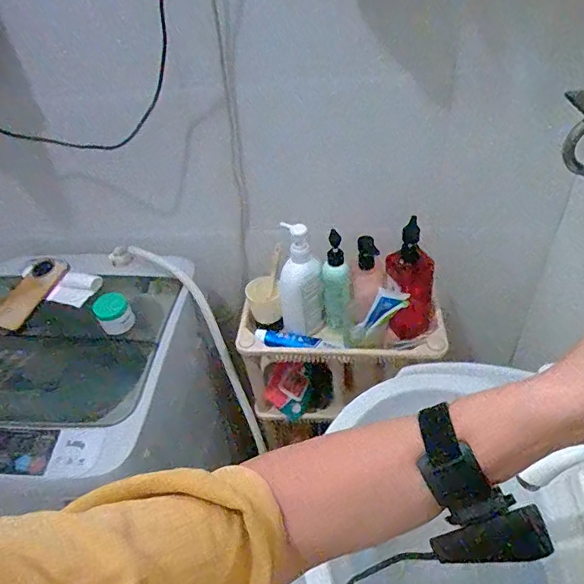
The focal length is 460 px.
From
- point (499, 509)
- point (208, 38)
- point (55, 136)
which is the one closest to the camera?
point (499, 509)

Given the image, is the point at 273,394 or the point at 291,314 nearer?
the point at 291,314

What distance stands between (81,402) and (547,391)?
84.2 centimetres

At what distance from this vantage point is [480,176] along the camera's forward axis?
34.32 inches

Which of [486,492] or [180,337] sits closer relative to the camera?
[486,492]

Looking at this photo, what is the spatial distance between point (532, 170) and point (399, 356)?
0.42m

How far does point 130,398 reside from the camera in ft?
2.51

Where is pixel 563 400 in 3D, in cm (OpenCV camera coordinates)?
(16.4, 6.6, 27.8)

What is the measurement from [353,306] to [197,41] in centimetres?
52.2

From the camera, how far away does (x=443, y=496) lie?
0.30m

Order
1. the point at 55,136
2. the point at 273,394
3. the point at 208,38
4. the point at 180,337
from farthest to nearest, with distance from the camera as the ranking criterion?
the point at 273,394 → the point at 180,337 → the point at 55,136 → the point at 208,38

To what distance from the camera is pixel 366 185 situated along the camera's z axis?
36.11 inches

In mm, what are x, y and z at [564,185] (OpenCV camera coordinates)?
(507, -197, 852)

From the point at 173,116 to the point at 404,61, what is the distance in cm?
39.8

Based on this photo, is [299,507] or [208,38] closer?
[299,507]

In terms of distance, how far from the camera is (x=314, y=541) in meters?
0.31

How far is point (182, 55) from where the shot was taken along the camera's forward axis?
67.9 cm

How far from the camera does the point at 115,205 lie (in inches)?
39.65

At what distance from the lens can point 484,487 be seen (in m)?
0.30

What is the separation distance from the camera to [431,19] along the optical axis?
0.67 m

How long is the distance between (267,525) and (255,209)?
30.80 inches

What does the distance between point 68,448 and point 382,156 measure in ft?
2.44

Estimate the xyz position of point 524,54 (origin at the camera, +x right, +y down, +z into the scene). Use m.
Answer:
(0.357, -0.365, 0.704)
